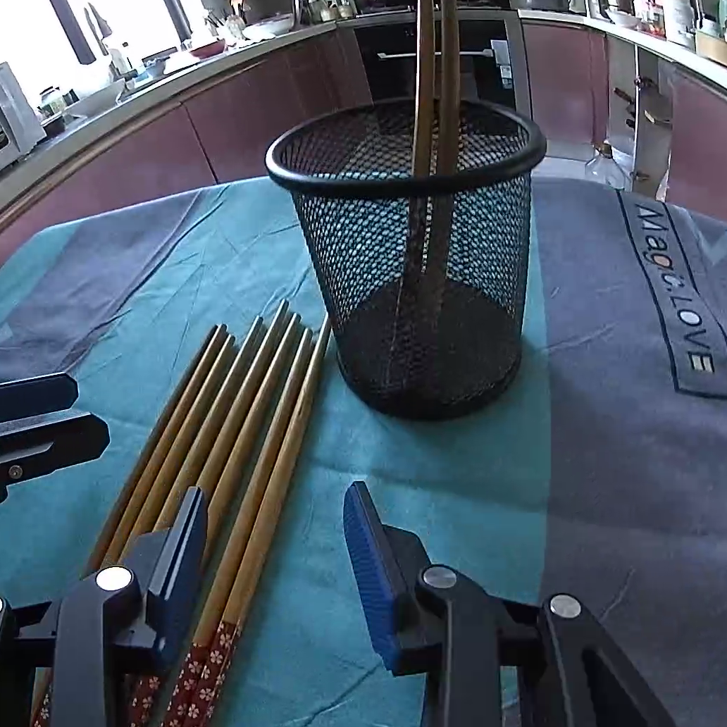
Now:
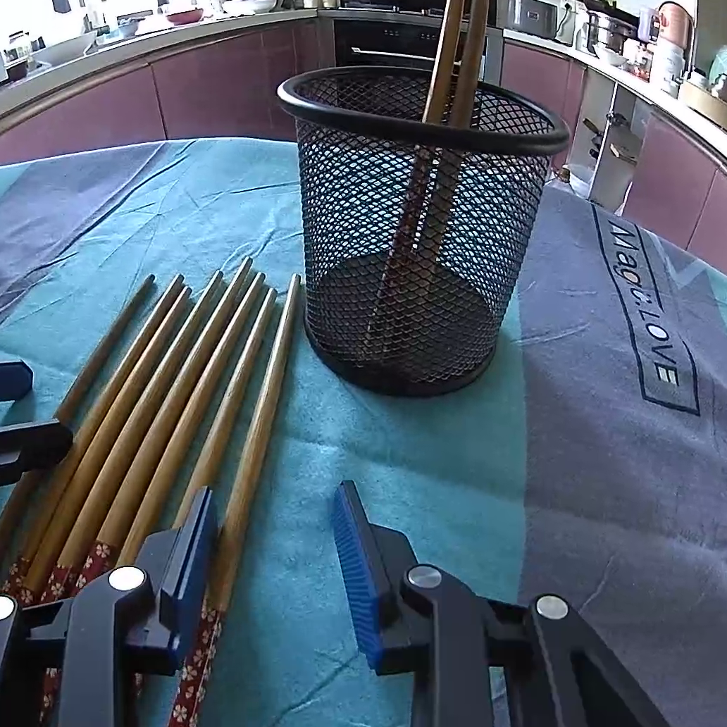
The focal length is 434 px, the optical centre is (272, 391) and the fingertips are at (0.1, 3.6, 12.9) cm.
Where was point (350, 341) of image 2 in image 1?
[375, 374]
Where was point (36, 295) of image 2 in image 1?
[98, 353]
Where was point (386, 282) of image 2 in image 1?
[399, 317]
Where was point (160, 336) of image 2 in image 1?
[208, 383]
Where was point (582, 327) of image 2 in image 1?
[610, 326]
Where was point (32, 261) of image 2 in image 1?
[92, 321]
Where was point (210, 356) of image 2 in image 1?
[254, 397]
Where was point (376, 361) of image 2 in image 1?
[399, 390]
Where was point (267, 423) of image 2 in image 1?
[294, 451]
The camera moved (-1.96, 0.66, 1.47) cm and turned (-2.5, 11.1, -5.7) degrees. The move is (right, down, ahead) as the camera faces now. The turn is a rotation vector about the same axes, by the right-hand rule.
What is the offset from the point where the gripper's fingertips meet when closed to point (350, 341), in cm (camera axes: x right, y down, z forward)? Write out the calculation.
In image 1: (375, 374)
Lens distortion: small
With the camera's turn undone = (375, 374) rotated by (2.5, -11.1, 5.7) degrees = (291, 362)
Parallax in x = 291 - 350 = -59 px
Pixels from centre = 291 - 272 = 19 px
Depth = (focal length * move right - pixels from centre * move ahead) / parallax = (434 * (-1.96) - 19 * 1.47) / (-59) = (-850.64 - 27.93) / (-59) = -878.57 / (-59) = 14.9 cm
Right of the camera = (x - centre x) * depth / focal length = (350 - 272) * 14.9 / 434 = 2.7 cm
Down from the camera = (y - centre y) * depth / focal length = (341 - 391) * 14.9 / 434 = -1.7 cm
Offset = (right, down, depth) - fingertips = (2.7, -1.7, 14.9) - (0.1, 3.6, 12.9) = (2.6, -5.3, 2.0) cm
Between the fingers? no
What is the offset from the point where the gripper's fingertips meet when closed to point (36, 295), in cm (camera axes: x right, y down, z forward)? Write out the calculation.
In image 1: (98, 353)
Lens distortion: too large to triangulate
Depth ~ 21.0 cm
Right of the camera ~ -13.0 cm
Down from the camera ~ -5.3 cm
Offset = (right, down, depth) - fingertips = (-13.0, -5.3, 21.0) - (0.1, 3.6, 12.9) = (-13.1, -8.9, 8.1) cm
Between the fingers? no
